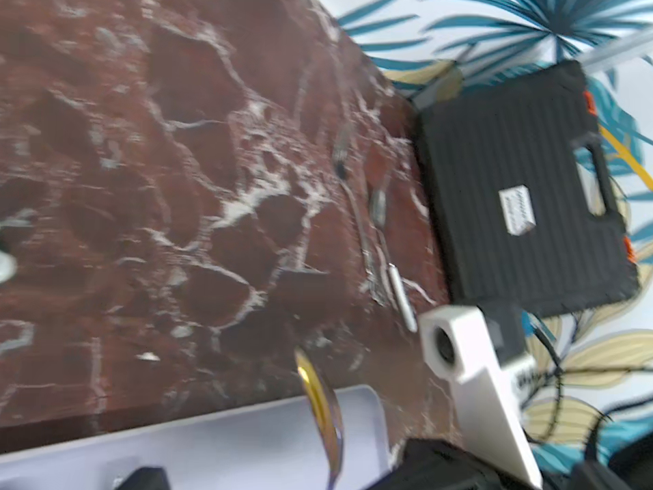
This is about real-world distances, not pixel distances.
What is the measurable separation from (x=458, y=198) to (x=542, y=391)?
1.158 ft

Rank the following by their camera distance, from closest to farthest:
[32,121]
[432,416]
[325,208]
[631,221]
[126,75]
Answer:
1. [32,121]
2. [126,75]
3. [325,208]
4. [432,416]
5. [631,221]

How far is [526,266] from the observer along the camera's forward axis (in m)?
0.71

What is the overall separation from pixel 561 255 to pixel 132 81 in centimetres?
63.6

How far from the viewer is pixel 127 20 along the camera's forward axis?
1.022 ft

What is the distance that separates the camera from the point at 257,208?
1.264ft

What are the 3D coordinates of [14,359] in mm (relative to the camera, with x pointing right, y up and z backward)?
(-136, -47, -217)

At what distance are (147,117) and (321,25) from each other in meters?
0.34

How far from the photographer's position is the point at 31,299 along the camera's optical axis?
0.23m

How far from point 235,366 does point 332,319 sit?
0.451ft

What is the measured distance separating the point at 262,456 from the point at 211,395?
2.30 inches

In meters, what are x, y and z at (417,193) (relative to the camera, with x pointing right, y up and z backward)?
(0.152, 0.081, -0.749)

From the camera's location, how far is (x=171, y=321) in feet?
0.95

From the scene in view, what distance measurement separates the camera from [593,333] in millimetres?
747

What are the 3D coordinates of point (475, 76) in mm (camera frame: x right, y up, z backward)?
(282, 298, -831)

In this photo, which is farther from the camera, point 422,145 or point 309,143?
point 422,145

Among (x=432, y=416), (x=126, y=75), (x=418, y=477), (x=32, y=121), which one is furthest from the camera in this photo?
(x=432, y=416)

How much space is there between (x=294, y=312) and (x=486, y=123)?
1.624 feet

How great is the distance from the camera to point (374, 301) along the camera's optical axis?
528 mm

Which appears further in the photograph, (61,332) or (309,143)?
(309,143)

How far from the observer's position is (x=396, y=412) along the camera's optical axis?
0.51 m

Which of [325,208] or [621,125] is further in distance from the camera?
[621,125]

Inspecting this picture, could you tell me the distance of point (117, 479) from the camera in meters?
0.24
